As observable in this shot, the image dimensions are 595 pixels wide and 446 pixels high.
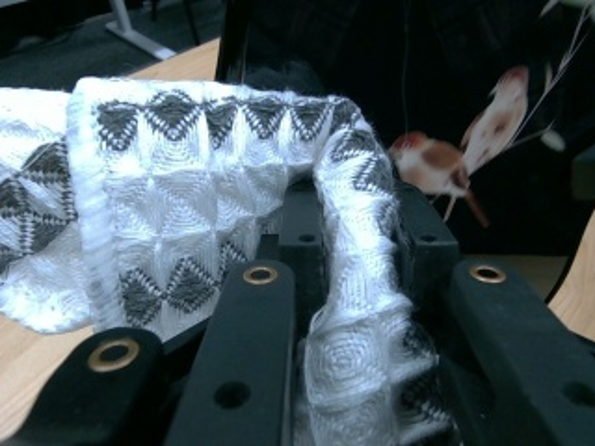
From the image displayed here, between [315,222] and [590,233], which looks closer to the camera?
[315,222]

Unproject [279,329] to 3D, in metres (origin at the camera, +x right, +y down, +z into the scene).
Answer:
(-0.003, 0.016, 0.062)

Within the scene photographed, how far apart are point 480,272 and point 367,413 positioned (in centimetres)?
3.4

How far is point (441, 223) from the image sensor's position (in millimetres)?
85

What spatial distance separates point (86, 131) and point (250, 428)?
67 mm

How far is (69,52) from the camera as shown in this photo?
1877 mm

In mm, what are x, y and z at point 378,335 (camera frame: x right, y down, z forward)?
(16, 22, 79)

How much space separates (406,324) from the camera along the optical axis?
3.17 inches

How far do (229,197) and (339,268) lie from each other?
0.03m

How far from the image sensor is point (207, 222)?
9.5cm

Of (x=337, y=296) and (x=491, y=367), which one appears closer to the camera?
(x=491, y=367)

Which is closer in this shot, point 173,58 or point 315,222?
point 315,222

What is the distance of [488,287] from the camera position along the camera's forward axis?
0.229 ft

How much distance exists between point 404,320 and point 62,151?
0.08 meters

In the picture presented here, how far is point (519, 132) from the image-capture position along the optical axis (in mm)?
138

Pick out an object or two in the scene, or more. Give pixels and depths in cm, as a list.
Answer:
- soft woven cloth [207,203]: 9.4 cm

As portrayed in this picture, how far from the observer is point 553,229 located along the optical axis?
0.17 metres

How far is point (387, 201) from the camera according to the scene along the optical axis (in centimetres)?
9.3
